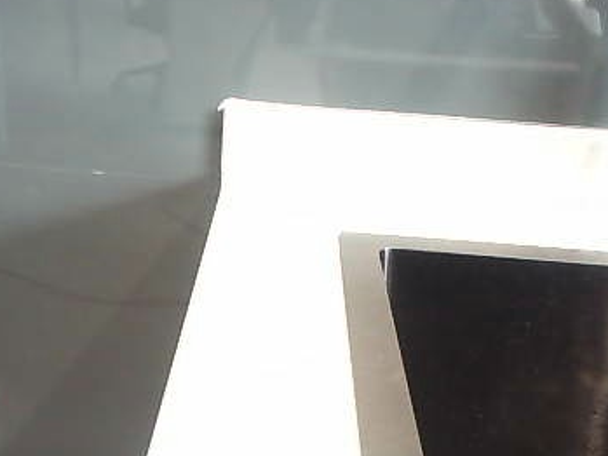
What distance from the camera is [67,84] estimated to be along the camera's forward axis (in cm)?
59.6

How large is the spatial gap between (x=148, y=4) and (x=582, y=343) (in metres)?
0.381

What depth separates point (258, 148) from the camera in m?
0.607

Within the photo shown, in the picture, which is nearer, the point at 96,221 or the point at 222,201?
the point at 222,201

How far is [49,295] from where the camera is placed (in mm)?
652

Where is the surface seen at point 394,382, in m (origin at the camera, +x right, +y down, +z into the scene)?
(0.040, 0.068, 0.349)

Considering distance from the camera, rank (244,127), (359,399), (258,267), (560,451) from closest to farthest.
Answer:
1. (359,399)
2. (258,267)
3. (560,451)
4. (244,127)

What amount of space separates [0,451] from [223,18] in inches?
17.08

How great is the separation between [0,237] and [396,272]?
334 mm

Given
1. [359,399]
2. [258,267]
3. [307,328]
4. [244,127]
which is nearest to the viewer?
[359,399]

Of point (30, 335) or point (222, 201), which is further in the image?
point (30, 335)

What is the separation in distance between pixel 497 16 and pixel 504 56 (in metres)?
0.030

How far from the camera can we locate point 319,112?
1.971ft

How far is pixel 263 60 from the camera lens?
59.6 cm

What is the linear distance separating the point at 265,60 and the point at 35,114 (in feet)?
0.591

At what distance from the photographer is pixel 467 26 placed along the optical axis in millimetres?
594

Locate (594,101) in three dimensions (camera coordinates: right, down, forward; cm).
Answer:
(22.0, -9.5, 61.5)

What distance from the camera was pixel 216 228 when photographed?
19.95 inches

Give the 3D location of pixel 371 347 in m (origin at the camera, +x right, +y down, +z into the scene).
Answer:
(0.033, 0.057, 0.377)

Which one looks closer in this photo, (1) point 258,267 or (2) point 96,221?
(1) point 258,267

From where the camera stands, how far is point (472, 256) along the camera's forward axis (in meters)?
0.492

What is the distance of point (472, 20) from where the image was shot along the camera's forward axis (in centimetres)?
59.2

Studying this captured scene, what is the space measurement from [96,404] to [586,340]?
1.360 feet
